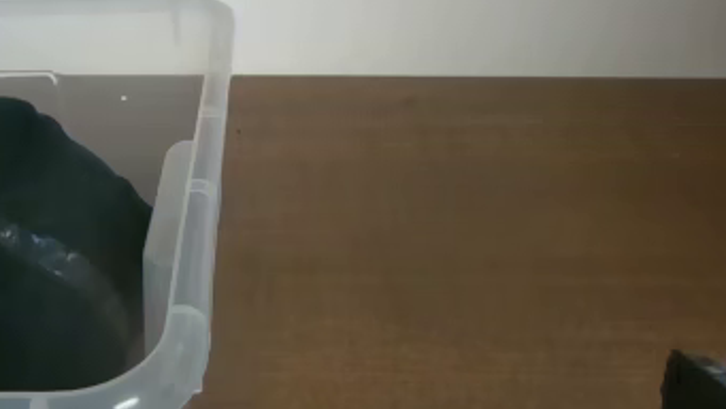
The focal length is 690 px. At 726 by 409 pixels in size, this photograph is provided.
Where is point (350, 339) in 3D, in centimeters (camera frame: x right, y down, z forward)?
(-0.8, 6.7, 35.5)

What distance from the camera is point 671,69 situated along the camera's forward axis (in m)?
0.666

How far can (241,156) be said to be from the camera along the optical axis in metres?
0.501

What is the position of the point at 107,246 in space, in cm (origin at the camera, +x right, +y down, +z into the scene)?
(-11.2, 1.9, 29.4)

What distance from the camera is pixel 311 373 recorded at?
0.334 metres

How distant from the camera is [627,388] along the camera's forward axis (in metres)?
0.346

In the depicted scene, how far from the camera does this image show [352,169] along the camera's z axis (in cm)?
49.6

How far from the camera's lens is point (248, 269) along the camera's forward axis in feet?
1.298

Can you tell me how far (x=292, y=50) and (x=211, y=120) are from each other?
0.386 meters

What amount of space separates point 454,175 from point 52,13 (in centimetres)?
28.6

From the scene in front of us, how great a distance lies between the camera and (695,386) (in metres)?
0.090

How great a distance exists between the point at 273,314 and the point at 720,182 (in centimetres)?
34.1

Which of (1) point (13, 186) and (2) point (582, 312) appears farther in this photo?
(2) point (582, 312)

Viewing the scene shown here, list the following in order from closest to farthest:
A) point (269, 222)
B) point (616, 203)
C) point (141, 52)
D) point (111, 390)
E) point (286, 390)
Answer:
point (111, 390), point (286, 390), point (141, 52), point (269, 222), point (616, 203)

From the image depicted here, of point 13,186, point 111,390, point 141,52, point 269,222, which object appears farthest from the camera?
point 269,222

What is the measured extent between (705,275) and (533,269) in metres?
0.097

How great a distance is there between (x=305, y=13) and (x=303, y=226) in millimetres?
246

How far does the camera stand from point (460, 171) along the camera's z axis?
504 millimetres

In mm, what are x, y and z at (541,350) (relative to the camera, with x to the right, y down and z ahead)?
(86, 71, 361)

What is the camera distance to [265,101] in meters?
0.579

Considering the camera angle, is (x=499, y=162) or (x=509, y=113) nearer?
(x=499, y=162)

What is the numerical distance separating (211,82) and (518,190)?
27.3 centimetres

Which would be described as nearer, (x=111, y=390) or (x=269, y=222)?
(x=111, y=390)
